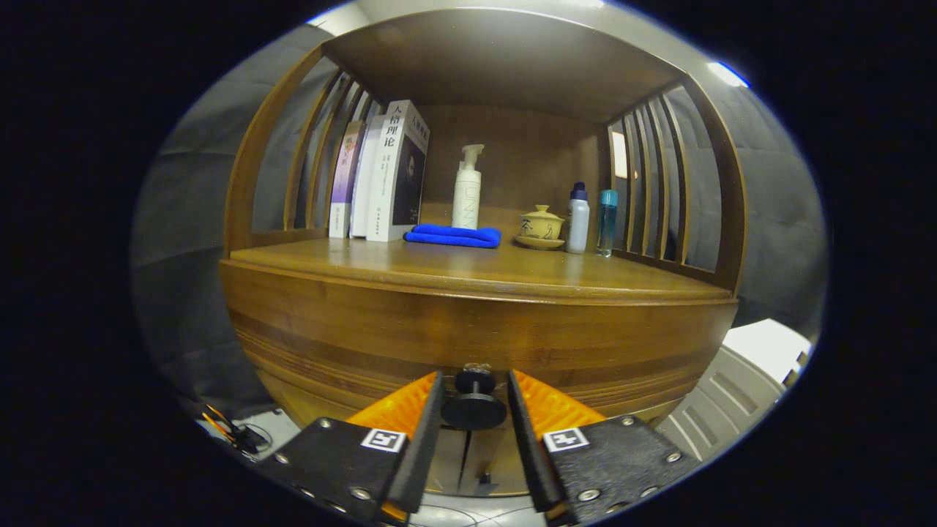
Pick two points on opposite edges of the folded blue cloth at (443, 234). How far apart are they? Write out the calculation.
Actual size ≈ 14.0 cm
Edges: (406, 233), (500, 238)
Size in the image = √((500 - 406)² + (238 - 233)²) = 94 px
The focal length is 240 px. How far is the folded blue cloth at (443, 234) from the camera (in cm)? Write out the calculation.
Depth = focal length · actual size / size in the image = 240 · 14.0 / 94 = 35.7 cm
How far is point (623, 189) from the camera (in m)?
0.40
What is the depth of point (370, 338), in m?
0.15
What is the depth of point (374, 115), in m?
0.38
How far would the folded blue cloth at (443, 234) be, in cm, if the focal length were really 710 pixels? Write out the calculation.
Depth = focal length · actual size / size in the image = 710 · 14.0 / 94 = 105.7 cm
